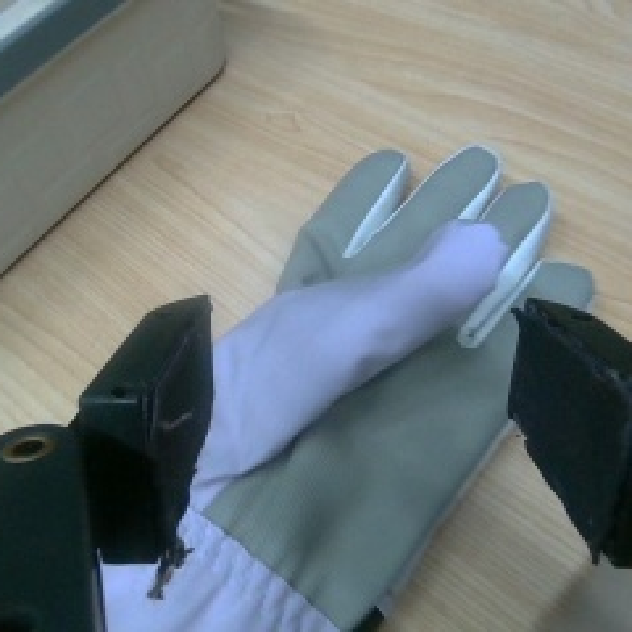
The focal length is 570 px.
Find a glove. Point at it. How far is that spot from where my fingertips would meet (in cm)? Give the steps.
Where the fingertips would meet: at (352, 348), depth ≈ 11.2 cm
Glove: at (351, 435), depth ≈ 18.7 cm
Ahead = object depth - fingertip depth = 18.7 - 11.2 = 7.5 cm
Right of the fingertips ≈ 0.6 cm
Down from the fingertips ≈ 3.3 cm
Total distance = √(ahead² + right² + down²) = √(7.5² + 0.6² + 3.3²) = 8.2 cm
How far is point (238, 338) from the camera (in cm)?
19.5
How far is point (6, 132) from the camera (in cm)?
22.7
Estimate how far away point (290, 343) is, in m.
0.18
